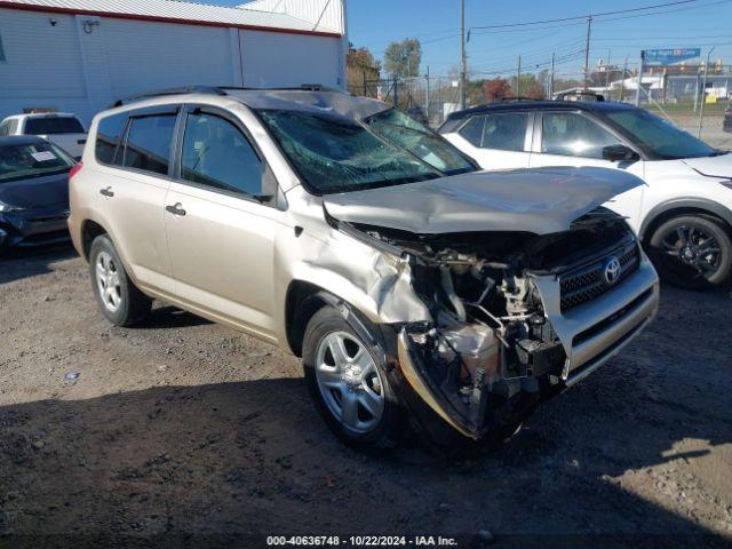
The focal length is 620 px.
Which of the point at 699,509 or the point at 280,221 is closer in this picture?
the point at 699,509

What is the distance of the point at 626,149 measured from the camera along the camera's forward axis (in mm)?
6137

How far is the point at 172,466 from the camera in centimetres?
334

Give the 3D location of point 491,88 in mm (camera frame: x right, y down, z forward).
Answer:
(6942, -10302, 34188)

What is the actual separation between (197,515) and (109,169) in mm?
3248

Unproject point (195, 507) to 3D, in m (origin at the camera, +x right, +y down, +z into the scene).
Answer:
(-0.83, 1.13, 2.98)

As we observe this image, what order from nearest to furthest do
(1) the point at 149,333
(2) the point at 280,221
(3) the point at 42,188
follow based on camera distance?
(2) the point at 280,221, (1) the point at 149,333, (3) the point at 42,188

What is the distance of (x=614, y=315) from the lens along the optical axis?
3383 mm

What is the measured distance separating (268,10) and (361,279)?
3435 centimetres

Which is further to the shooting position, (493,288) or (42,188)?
(42,188)

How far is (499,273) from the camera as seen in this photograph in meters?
3.06

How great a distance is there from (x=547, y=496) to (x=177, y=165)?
3.19 meters

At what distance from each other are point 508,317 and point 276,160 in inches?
65.3

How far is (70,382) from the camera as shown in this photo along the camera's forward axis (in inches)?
174

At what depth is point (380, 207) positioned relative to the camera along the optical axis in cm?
313

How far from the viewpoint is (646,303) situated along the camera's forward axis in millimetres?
3709

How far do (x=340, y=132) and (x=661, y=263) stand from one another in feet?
12.1

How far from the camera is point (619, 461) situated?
3.19 m

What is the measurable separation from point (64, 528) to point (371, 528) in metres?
1.42

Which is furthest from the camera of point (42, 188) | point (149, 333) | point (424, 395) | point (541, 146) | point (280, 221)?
point (42, 188)

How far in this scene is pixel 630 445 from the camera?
3.32 meters

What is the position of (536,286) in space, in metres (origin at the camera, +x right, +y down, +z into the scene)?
(0.81, 0.06, 2.92)

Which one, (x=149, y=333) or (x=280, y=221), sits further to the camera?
(x=149, y=333)
